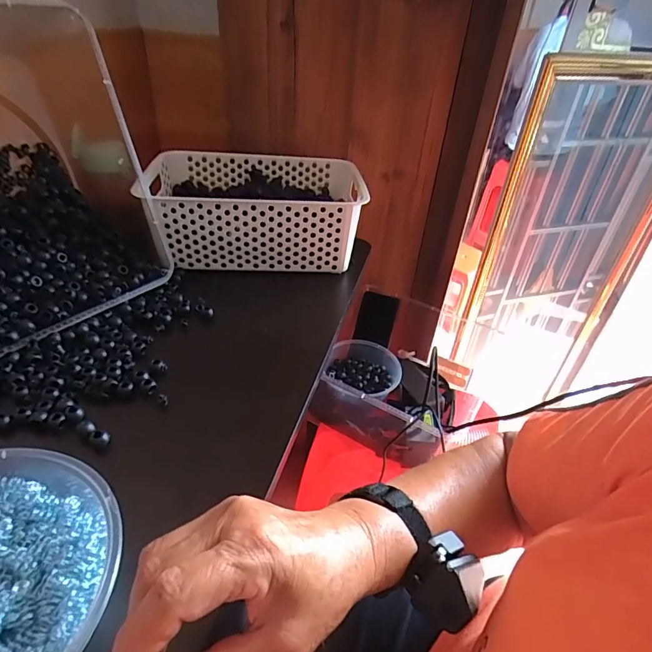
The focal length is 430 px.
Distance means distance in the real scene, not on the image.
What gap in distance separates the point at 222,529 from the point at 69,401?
0.27 metres

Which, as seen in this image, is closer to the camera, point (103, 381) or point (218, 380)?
point (103, 381)

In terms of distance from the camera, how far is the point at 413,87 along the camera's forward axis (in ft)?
2.59

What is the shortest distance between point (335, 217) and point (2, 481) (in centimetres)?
44.0

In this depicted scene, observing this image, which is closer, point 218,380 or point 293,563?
point 293,563

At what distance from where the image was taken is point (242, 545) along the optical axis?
0.20 metres

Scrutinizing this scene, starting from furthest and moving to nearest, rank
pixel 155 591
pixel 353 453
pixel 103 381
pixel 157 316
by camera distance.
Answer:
pixel 353 453 > pixel 157 316 > pixel 103 381 > pixel 155 591

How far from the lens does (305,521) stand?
0.23 meters

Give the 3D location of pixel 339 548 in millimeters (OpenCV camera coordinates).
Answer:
(7, 120, 233)

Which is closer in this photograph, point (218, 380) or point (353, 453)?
point (218, 380)

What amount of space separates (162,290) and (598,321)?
980 mm

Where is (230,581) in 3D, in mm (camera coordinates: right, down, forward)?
(-41, 109, 186)

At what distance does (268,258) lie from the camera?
0.60 m

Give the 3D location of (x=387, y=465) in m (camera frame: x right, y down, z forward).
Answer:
(0.101, 0.229, 0.711)

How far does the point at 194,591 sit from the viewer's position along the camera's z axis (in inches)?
6.99

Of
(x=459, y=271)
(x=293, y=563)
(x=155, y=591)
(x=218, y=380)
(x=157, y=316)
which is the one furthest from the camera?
(x=459, y=271)

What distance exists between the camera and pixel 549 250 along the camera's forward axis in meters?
0.85

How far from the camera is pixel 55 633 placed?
0.25 meters

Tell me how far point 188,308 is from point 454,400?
0.52 metres

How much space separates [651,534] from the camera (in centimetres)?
19.0

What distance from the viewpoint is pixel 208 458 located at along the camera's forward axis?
0.58m

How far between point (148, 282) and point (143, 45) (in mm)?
576

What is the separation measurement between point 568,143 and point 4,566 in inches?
34.16
